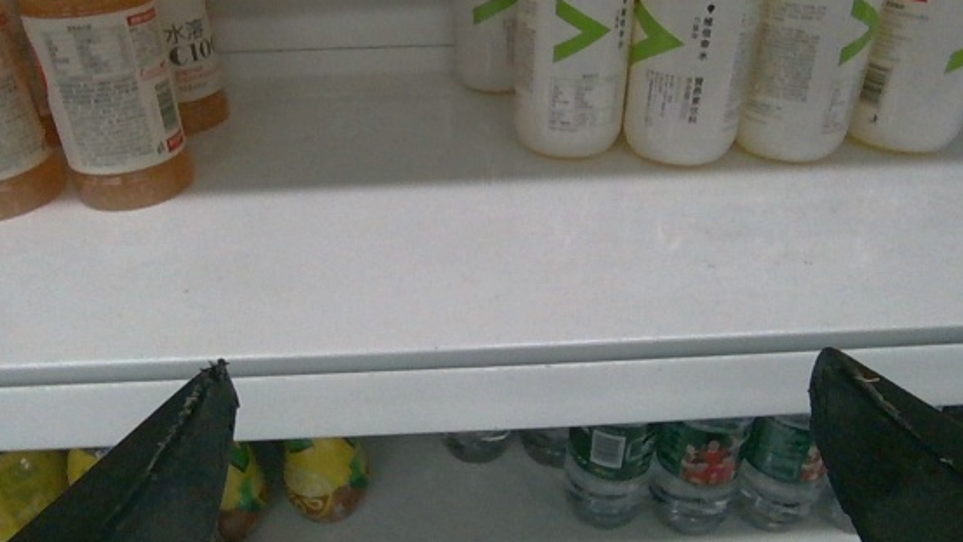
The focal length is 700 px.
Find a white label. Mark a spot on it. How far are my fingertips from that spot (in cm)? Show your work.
Where the fingertips would meet: pixel (517, 397), depth ≈ 10.0 cm
White label: pixel (112, 94), depth ≈ 34.8 cm
Forward = object depth − fingertip depth = 34.8 − 10.0 = 24.8 cm
Right of the fingertips ≈ -18.1 cm
Down from the fingertips ≈ -9.5 cm
Total distance = √(forward² + right² + down²) = √(24.8² + (-18.1)² + (-9.5)²) = 32.1 cm
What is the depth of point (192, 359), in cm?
27.9
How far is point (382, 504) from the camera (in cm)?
56.4
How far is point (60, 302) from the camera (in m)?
0.313
